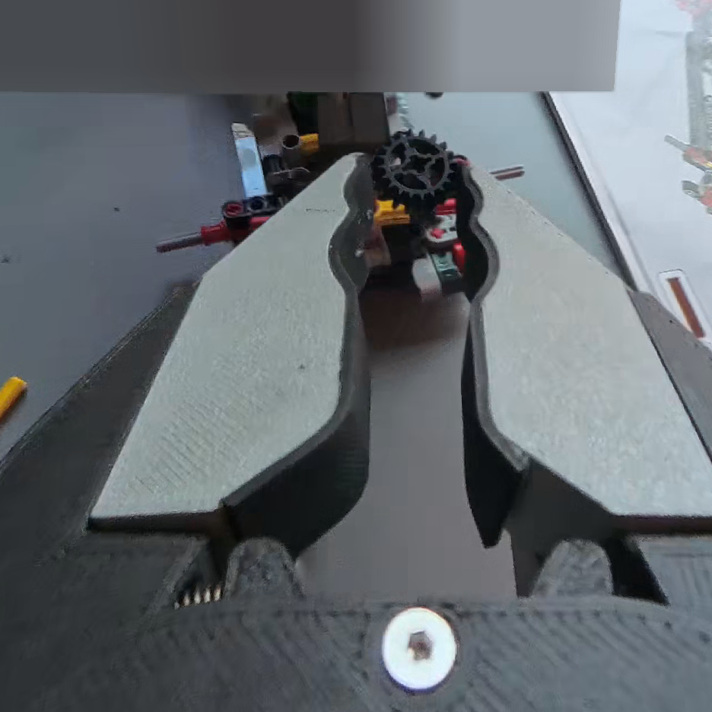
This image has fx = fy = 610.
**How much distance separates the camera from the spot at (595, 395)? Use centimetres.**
8 cm

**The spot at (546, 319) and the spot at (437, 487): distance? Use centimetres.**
12 cm

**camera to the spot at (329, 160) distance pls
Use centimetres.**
19 cm

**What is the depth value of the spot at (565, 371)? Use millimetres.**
81 mm

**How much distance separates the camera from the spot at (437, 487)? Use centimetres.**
20 cm

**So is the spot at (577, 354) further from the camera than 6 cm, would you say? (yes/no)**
yes

